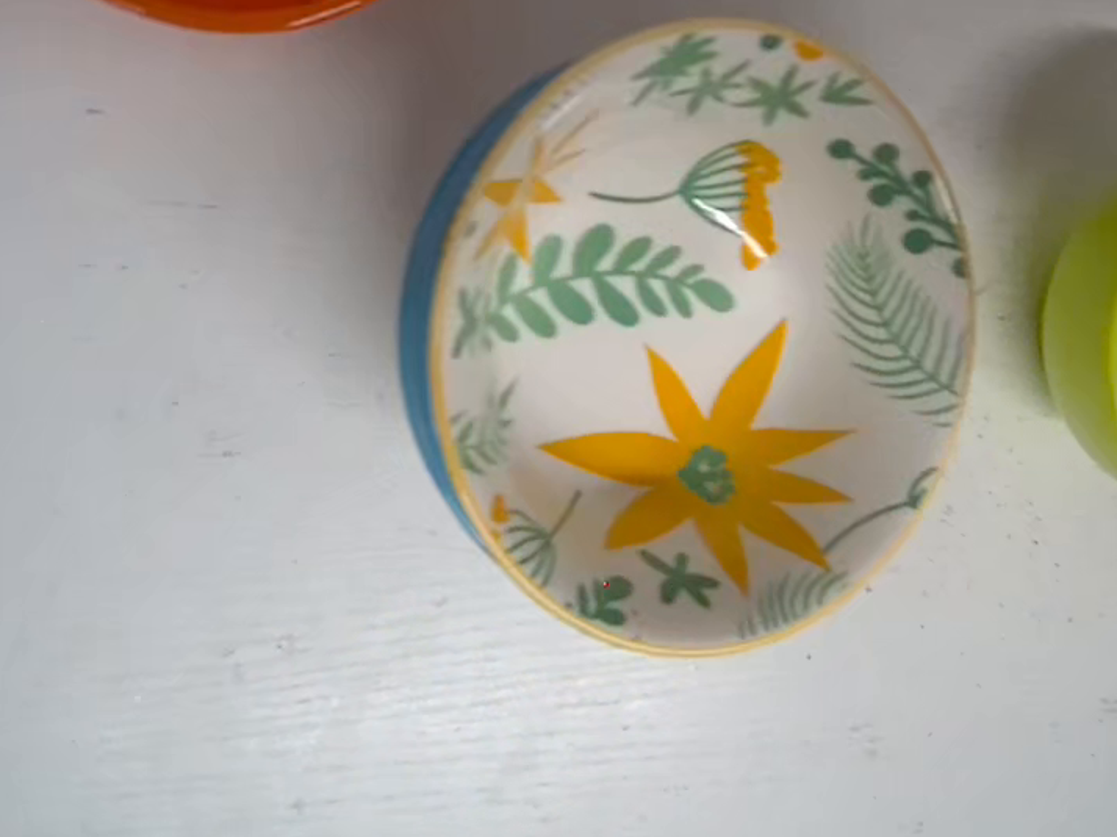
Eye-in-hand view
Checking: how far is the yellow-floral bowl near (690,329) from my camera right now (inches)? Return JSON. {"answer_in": 10.2}
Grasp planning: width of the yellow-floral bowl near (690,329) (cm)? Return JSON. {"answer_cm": 12.4}
